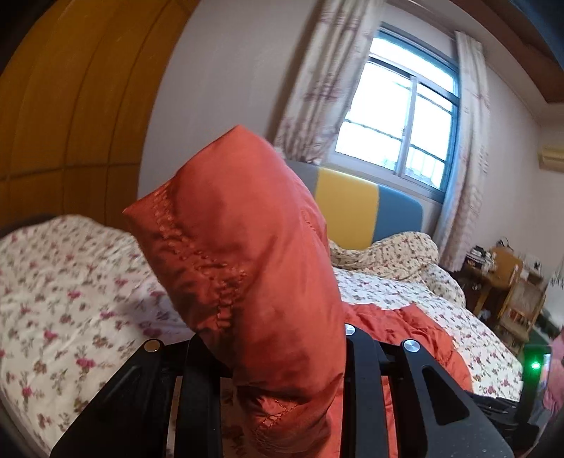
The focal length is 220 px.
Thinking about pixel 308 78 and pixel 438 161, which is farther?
pixel 438 161

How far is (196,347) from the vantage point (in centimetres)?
7.1

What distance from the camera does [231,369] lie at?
0.063 metres

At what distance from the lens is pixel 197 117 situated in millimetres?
1322

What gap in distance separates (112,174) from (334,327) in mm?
1626

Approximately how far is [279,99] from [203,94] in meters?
0.562

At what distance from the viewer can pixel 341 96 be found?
110.1 cm

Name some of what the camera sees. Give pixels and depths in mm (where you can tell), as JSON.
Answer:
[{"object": "floral bedspread", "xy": [67, 299]}, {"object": "orange quilted jacket", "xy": [246, 260], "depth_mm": 59}]

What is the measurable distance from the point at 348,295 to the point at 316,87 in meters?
1.198

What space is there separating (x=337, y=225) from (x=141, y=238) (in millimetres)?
1135

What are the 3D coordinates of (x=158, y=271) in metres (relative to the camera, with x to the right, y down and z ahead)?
(-0.040, 0.011, 0.061)

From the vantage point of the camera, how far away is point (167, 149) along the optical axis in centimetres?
139.2

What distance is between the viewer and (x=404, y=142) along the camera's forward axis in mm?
1373

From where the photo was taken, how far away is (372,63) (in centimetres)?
124.3

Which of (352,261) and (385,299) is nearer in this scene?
(385,299)

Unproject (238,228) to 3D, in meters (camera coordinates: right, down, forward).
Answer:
(-0.012, -0.002, 0.059)

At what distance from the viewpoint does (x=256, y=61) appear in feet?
3.857

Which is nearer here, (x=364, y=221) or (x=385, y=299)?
(x=385, y=299)
